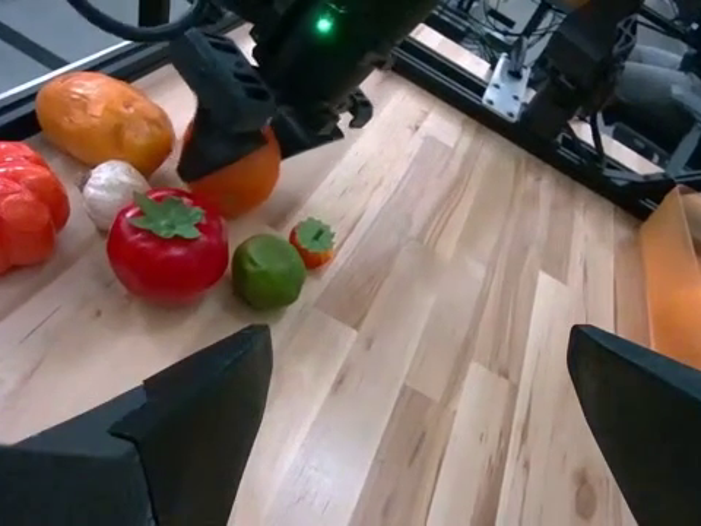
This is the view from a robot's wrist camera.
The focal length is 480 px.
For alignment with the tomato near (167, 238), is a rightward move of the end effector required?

no

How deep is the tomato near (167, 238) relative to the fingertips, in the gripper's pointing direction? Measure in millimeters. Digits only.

152

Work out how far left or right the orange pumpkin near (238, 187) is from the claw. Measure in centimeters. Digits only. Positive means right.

-10.9

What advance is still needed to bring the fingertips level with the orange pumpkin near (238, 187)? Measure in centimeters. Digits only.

22.5

